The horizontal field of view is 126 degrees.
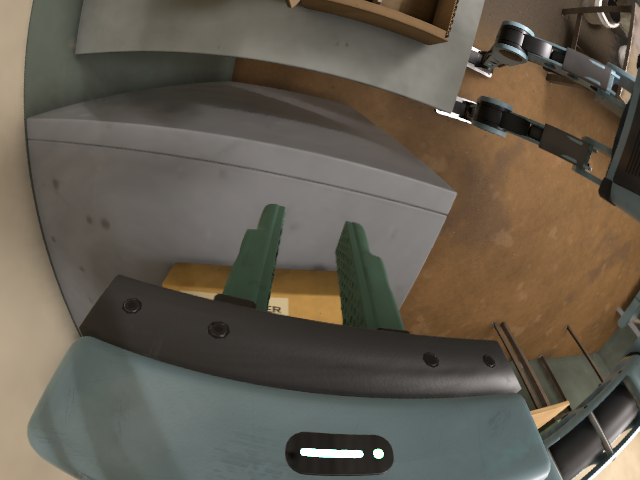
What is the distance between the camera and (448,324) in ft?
5.440

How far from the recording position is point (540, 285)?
1.534 meters

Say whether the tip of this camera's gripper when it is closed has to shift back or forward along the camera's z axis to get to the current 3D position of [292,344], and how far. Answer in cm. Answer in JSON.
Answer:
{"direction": "back", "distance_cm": 9.4}

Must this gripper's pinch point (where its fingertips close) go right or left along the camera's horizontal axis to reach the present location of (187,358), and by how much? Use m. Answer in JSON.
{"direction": "left", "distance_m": 0.021}

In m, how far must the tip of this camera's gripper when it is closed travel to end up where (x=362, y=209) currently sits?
0.103

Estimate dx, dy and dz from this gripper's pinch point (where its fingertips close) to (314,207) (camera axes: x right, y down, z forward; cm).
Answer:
(0.0, -2.2, 9.1)

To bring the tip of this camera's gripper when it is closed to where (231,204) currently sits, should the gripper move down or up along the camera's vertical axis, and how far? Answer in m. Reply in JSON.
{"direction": "up", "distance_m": 0.025}

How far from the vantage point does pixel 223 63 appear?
0.792 meters

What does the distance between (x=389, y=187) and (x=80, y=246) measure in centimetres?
34.2

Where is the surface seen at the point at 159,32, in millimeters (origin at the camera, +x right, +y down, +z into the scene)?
(-169, -218, 217)

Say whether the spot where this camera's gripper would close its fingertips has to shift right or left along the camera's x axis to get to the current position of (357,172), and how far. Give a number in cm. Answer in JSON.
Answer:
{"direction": "right", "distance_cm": 3.5}

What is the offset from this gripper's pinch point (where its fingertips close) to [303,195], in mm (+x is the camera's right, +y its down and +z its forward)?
(-9, -31, 85)

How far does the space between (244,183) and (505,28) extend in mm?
764

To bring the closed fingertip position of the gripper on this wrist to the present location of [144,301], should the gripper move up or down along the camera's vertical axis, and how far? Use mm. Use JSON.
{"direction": "down", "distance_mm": 19}

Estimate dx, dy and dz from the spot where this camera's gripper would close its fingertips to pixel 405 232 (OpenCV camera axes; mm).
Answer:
(83, -1, 105)

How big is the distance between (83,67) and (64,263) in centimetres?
25.6

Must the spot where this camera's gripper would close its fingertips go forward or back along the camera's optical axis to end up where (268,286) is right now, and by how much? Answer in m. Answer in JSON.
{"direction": "back", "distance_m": 0.061}

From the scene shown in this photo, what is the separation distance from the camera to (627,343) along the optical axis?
1.846 m

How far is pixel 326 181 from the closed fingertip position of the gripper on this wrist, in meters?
0.090

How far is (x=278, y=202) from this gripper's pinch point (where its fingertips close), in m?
0.096
